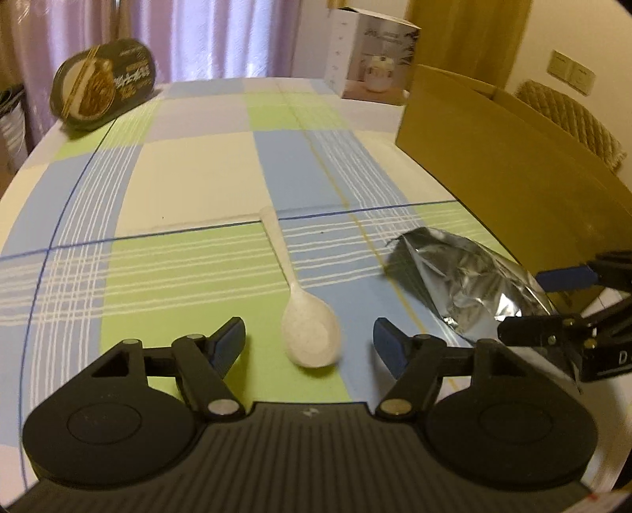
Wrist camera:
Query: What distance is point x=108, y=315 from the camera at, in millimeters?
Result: 165
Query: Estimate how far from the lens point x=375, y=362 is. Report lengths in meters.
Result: 0.176
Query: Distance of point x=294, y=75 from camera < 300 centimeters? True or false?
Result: True
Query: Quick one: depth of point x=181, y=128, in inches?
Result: 13.7
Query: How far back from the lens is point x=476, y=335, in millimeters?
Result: 178
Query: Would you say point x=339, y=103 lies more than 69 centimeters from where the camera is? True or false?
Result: False
